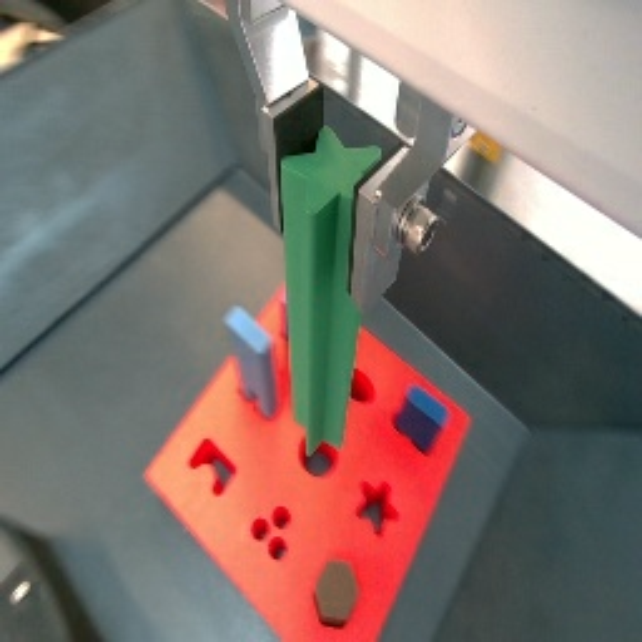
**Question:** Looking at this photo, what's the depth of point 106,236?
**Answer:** The depth is 510 mm.

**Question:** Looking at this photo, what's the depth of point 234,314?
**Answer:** The depth is 322 mm.

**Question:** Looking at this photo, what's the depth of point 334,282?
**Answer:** The depth is 157 mm.

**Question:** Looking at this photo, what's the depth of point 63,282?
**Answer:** The depth is 487 mm.

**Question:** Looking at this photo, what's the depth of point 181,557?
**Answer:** The depth is 383 mm.

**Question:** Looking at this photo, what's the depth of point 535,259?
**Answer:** The depth is 369 mm.

